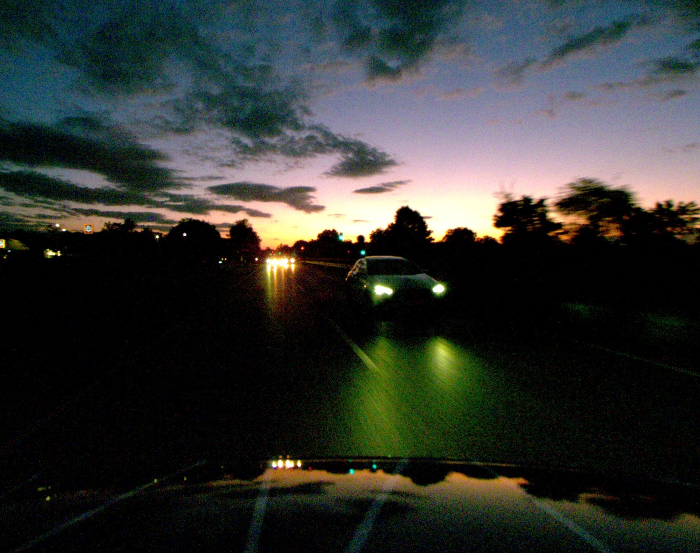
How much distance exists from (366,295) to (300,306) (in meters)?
2.46

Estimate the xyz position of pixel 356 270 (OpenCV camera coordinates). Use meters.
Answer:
(0.16, -0.18, 13.08)

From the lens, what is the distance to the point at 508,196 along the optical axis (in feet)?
118

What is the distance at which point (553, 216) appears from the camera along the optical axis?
1396 inches

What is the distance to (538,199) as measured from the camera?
117ft

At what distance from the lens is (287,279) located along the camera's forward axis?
27.3m

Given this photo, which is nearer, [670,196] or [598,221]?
[598,221]

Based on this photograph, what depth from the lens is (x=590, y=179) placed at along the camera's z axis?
30136 millimetres

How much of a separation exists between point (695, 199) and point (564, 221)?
69.6 meters

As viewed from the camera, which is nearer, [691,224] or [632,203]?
[632,203]

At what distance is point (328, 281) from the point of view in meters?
23.4

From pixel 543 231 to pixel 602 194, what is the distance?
350 inches

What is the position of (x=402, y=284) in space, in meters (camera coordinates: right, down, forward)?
(1.37, 0.23, 11.44)

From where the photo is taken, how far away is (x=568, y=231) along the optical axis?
3149cm

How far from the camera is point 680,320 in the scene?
20.5 feet

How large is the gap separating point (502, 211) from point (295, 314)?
3139cm

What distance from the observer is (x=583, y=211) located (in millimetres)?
29442

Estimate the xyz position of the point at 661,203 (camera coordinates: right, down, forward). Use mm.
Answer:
(59404, -14297, 89751)

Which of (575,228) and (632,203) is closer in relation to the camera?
(632,203)

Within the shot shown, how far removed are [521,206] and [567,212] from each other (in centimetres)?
562

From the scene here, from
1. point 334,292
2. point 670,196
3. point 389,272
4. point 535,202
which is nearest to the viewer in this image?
point 389,272

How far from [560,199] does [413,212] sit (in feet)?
170

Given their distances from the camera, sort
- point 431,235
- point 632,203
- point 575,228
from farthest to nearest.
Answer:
point 431,235, point 575,228, point 632,203
